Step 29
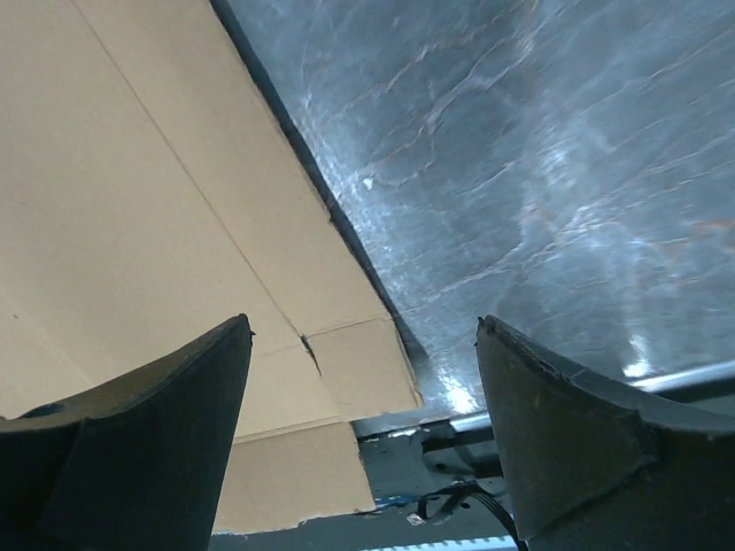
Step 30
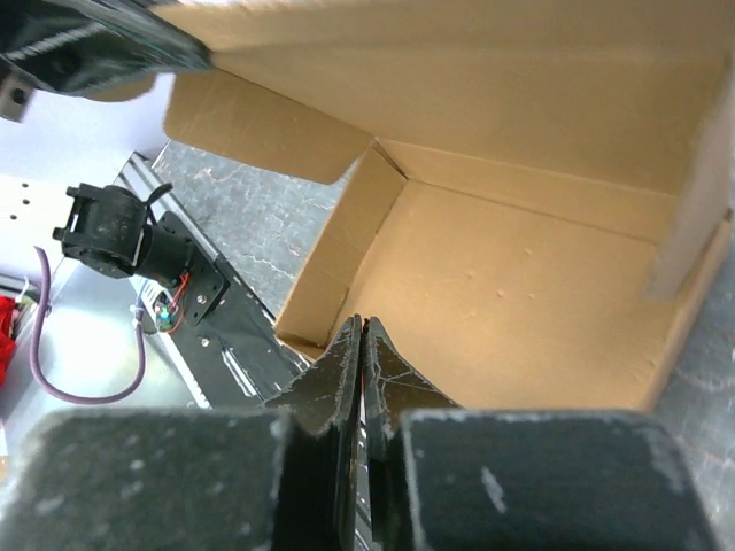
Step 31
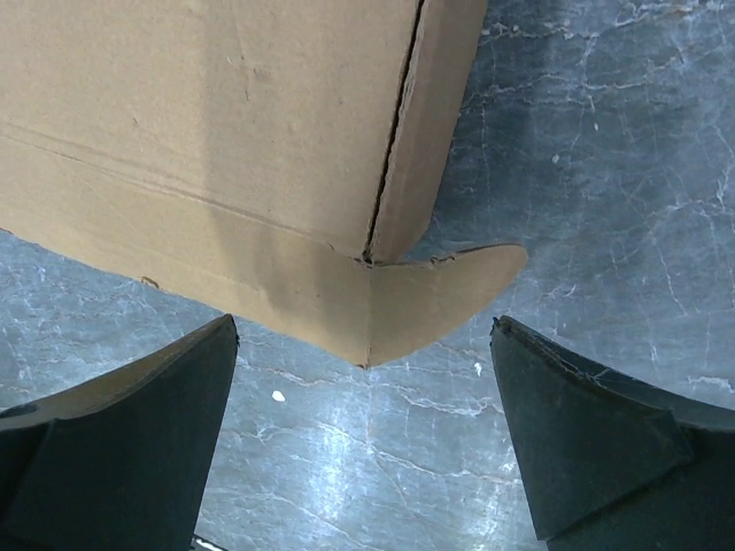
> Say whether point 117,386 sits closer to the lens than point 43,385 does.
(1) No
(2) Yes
(2)
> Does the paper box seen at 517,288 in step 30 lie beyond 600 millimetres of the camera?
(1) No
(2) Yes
(1)
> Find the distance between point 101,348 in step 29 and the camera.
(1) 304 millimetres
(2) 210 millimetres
(1)
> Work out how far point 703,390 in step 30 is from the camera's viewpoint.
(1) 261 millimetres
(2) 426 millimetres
(1)
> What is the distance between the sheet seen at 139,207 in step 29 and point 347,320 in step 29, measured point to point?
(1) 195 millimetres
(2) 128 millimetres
(2)
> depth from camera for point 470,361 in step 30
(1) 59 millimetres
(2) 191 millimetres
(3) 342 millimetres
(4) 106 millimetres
(3)
